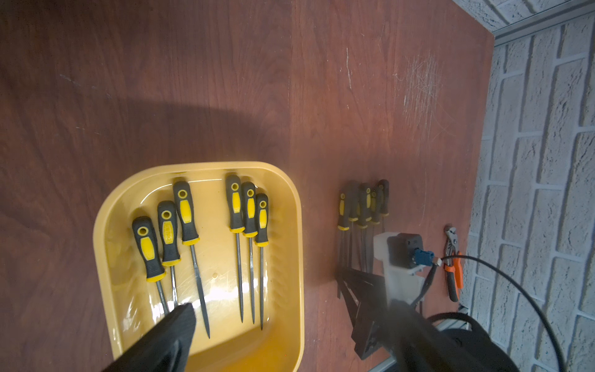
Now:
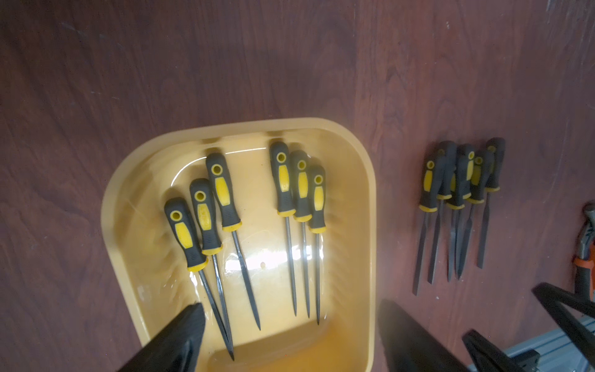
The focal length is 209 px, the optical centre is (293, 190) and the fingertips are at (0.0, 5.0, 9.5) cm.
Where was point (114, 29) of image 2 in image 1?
[105, 84]
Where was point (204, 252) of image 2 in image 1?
[163, 263]
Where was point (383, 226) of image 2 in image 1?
[312, 241]
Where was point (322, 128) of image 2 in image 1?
[265, 168]
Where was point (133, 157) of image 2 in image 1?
[123, 185]
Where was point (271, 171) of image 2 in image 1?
[226, 197]
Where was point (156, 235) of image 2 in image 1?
[122, 248]
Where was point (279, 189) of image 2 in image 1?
[232, 211]
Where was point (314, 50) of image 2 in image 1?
[260, 113]
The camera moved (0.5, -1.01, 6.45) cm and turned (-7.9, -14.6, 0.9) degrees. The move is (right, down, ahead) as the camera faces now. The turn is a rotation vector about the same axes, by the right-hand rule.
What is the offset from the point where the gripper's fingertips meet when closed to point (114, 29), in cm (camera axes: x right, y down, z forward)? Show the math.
Match in image 1: (105, 84)
Lens distortion: small
Corrected for the turn = (105, 84) rotated by (7.9, 14.6, -0.9) degrees = (174, 70)
Shift in x = 174 − 114 = 60 px
Pixels from centre = 174 − 293 = -119 px
Depth = (focal length × move right − pixels from centre × move ahead) ÷ shift = (209 × 0.5 − (-119) × 6.45) ÷ 60 = (104.5 − (-767.55)) ÷ 60 = 872.05 ÷ 60 = 14.5 cm
Right of the camera ≈ -12.5 cm
Down from the camera ≈ -10.5 cm
Offset = (right, down, depth) − fingertips = (-12.5, -10.5, 14.5) − (0.0, 5.0, 9.5) = (-12.5, -15.5, 5.0) cm
Would the fingertips close on that exact spot? no
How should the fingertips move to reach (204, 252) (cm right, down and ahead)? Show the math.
Match in image 1: (163, 263)
Lens distortion: small
Corrected for the turn = (163, 263) rotated by (7.9, 14.6, -0.9) degrees = (232, 227)
Shift in x = 232 − 204 = 28 px
Pixels from centre = 232 − 293 = -61 px
Depth = (focal length × move right − pixels from centre × move ahead) ÷ shift = (209 × 0.5 − (-61) × 6.45) ÷ 28 = (104.5 − (-393.45)) ÷ 28 = 497.95 ÷ 28 = 17.8 cm
Right of the camera ≈ -7.6 cm
Down from the camera ≈ 4.9 cm
Offset = (right, down, depth) − fingertips = (-7.6, 4.9, 17.8) − (0.0, 5.0, 9.5) = (-7.6, -0.1, 8.3) cm
Would the fingertips close on that exact spot? no
